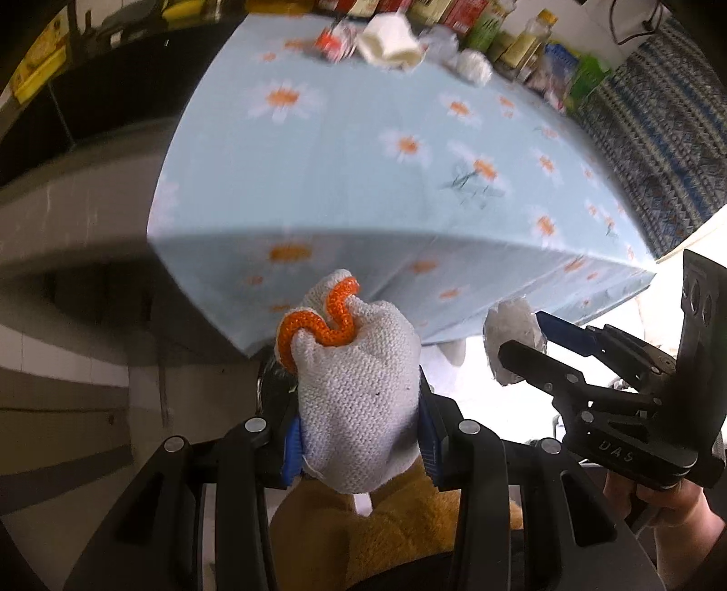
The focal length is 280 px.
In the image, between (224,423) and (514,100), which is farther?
(224,423)

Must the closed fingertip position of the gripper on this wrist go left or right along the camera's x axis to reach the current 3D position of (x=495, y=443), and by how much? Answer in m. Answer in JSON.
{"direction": "right", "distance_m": 0.038}

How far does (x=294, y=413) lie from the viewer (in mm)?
87

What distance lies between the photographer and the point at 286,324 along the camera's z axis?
0.104 m

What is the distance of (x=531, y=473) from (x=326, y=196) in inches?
5.96

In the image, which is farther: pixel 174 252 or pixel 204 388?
pixel 204 388

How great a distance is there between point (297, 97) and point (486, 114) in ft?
0.715

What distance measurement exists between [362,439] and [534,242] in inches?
7.68

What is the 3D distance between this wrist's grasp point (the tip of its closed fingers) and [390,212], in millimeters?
90

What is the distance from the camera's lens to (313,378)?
0.091 m

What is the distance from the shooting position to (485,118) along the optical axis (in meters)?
0.243

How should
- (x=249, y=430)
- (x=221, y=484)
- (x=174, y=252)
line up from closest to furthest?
(x=221, y=484), (x=249, y=430), (x=174, y=252)

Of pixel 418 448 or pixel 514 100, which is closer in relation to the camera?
pixel 418 448

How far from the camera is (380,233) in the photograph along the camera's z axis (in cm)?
14.8

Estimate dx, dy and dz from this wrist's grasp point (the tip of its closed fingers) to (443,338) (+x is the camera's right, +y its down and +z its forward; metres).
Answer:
(0.178, 0.044, 0.490)

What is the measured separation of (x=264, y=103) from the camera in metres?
0.153

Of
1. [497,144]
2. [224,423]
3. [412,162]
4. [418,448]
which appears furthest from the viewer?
[224,423]

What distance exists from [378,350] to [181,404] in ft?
3.114

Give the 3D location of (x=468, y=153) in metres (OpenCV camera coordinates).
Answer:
(0.086, -0.126, 0.200)

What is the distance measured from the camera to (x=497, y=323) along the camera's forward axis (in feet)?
0.541

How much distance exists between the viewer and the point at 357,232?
14.3 centimetres

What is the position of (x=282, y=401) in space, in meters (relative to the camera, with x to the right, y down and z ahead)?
(-0.030, 0.035, 0.093)

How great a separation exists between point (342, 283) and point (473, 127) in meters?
0.230

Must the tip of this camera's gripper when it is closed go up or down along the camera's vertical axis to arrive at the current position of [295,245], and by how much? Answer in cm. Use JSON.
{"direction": "up", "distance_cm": 6.6}

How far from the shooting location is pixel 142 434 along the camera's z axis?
0.656 m

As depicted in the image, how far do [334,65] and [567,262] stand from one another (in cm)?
30.4

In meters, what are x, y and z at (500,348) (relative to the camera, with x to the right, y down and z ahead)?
(0.078, 0.025, 0.147)
